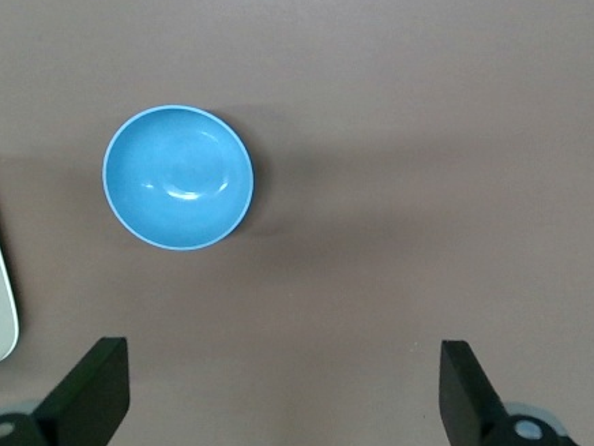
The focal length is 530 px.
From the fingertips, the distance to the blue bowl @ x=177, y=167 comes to 14.4 in.
